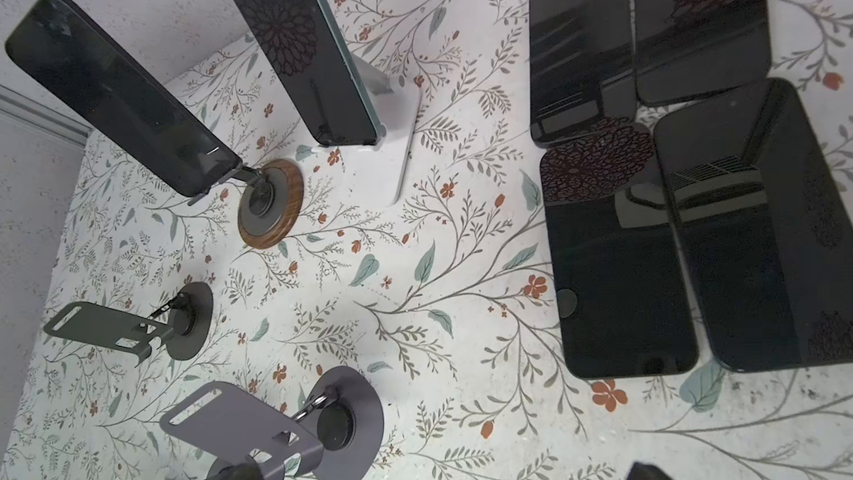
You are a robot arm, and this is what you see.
Tip to tip, the dark glossy phone at pixel (x=792, y=307) measures about 14.6 centimetres.
Lengthwise, the black phone at pixel (x=624, y=312) comes in at around 14.8 centimetres.
The camera is separated from the black phone at pixel (x=624, y=312) by 22.6 centimetres.
